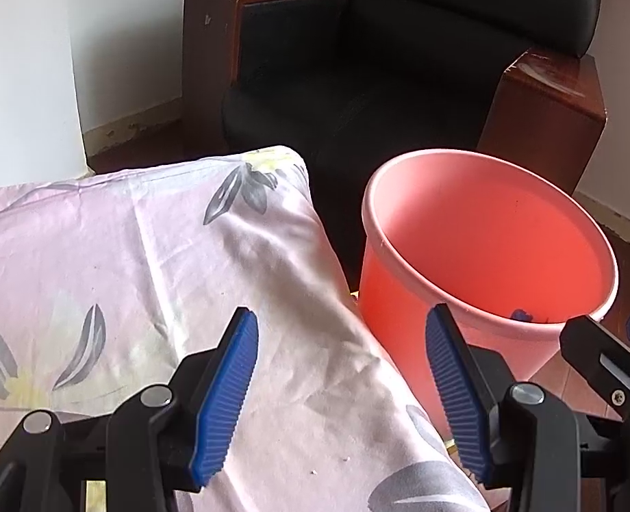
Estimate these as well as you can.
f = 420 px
[request] If I'm looking through this camera, how far away is point 251,123?
[A] 832 millimetres
[B] 497 millimetres
[C] 177 millimetres
[D] 297 millimetres
[reply] [A]
[request] distance from camera to point 400,402?
[A] 26 millimetres
[B] 53 millimetres
[C] 109 millimetres
[D] 226 millimetres
[reply] [D]
[request] Find the distance between point 411,380 and the camera.
[A] 160 millimetres
[B] 78 millimetres
[C] 330 millimetres
[reply] [C]
[request] how much farther is point 150,329 compared to point 500,403
[A] 302 millimetres
[B] 178 millimetres
[C] 513 millimetres
[D] 105 millimetres
[reply] [B]
[request] Guess how far point 79,215 is from the lens.
[A] 88 millimetres
[B] 308 millimetres
[C] 47 millimetres
[D] 165 millimetres
[reply] [B]
[request] What's the camera's distance to point 243,179?
[A] 353 millimetres
[B] 190 millimetres
[reply] [A]
